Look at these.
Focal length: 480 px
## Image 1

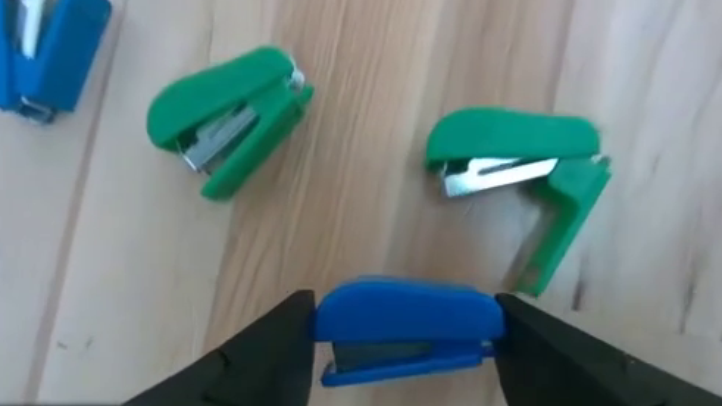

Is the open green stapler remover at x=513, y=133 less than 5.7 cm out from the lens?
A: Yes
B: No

B: No

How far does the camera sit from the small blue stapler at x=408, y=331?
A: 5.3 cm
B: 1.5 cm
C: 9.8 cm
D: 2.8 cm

C: 9.8 cm

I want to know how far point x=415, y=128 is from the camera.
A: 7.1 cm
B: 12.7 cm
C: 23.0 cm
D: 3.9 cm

B: 12.7 cm

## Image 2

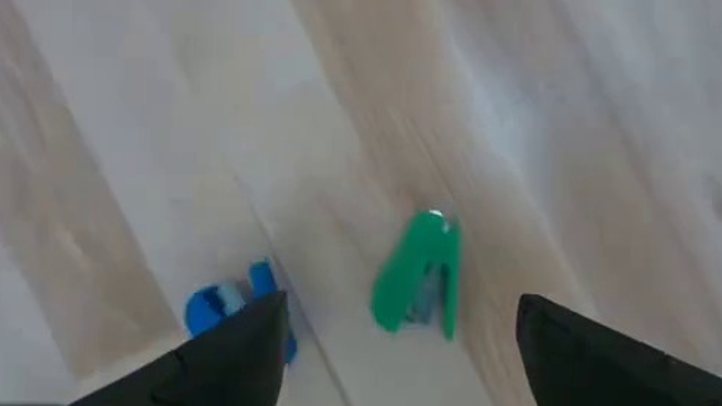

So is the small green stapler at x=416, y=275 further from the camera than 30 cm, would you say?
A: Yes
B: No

B: No

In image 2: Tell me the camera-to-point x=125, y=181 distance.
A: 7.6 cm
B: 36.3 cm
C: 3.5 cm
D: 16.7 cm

D: 16.7 cm

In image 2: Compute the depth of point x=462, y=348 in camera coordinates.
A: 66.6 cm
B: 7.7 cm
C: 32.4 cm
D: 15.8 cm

D: 15.8 cm

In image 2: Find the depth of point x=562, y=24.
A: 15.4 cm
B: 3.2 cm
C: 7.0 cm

A: 15.4 cm

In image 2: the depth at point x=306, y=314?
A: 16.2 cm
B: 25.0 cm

A: 16.2 cm

